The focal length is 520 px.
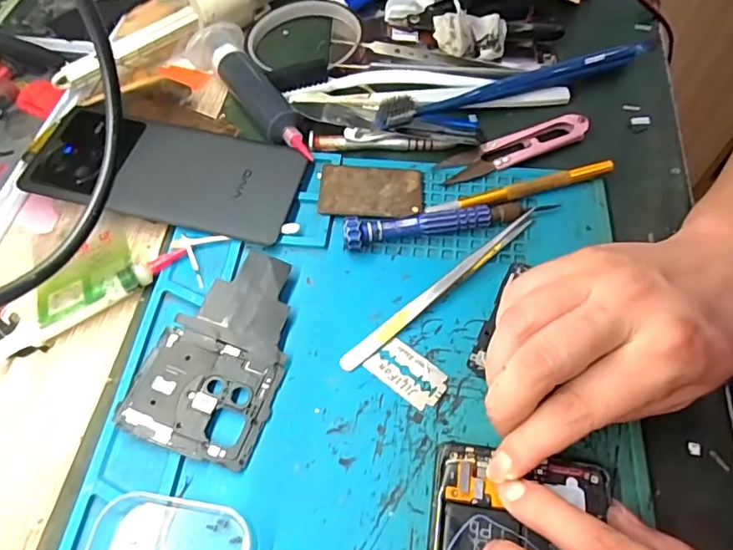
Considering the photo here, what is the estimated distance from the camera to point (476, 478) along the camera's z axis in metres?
0.228

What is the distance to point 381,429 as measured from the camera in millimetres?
247

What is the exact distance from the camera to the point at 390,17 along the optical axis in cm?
39.2

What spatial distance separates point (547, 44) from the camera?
0.377 metres

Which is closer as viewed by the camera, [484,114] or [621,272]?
[621,272]

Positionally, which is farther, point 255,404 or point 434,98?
point 434,98

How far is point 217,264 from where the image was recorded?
0.958 feet

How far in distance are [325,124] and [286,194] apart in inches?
2.09

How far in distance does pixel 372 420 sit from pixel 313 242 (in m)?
0.106

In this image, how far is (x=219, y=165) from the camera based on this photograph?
320 mm

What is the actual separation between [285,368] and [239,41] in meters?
0.251

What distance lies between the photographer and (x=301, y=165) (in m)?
0.322

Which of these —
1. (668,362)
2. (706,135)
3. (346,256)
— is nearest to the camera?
(668,362)

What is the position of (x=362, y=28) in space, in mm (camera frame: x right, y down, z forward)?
(-3, -181, 387)

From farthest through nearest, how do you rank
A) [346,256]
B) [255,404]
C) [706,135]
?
[706,135], [346,256], [255,404]

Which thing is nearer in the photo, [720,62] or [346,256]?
[346,256]

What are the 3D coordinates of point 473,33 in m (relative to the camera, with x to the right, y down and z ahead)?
(0.075, -0.169, 0.368)

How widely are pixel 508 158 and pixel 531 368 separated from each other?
0.161 metres

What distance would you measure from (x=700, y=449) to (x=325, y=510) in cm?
17.1

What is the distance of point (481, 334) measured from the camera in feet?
0.874

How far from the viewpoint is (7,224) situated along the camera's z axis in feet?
1.046

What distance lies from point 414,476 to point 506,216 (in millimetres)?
150

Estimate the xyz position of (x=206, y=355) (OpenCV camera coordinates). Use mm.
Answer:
(-80, 40, 261)
